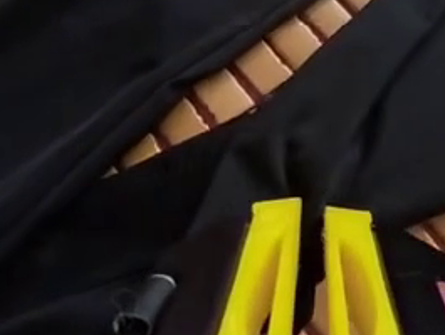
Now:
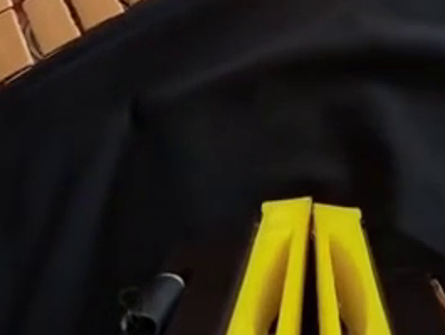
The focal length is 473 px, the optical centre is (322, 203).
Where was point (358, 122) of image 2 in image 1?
out of view
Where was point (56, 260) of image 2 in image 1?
out of view
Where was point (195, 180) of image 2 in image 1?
out of view
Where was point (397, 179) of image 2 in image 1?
out of view
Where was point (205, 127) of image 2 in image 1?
out of view
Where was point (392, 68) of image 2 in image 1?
out of view
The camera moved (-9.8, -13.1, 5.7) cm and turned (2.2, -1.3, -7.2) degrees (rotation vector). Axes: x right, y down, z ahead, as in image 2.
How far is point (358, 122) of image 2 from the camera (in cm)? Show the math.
Match in image 1: out of view, so can't triangulate
Depth by eye ≈ 18.2 cm
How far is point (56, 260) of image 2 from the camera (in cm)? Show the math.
Match in image 1: out of view, so can't triangulate
Depth by eye ≈ 16.0 cm
